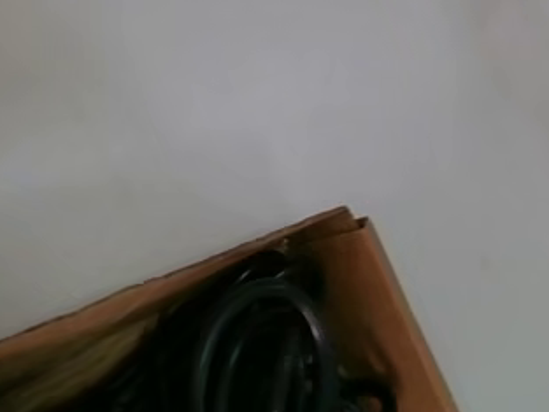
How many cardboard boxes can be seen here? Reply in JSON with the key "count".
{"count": 1}
From this vantage point, how far off is the surface at (499, 349)?
Roughly 15.1 inches from the viewpoint.
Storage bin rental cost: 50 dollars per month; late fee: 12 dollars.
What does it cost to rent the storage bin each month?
Renting the storage bin costs 50 dollars per month.
Please report the distance between the lens and the surface at (39, 369).
The depth is 9.4 inches.
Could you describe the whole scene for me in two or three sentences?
A brown cardboard box with its top open sits at the bottom of the view, with one corner pointing up. Inside are shiny black items, some of them curved into loops like cables. The rest of the view is a plain, pale grey surface, and the image is slightly blurry.
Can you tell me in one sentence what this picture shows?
It shows the corner of an open brown cardboard box with dark, looped, cable-like items inside, set against a plain pale surface.
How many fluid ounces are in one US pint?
There are 16 US fluid ounces in one US pint.
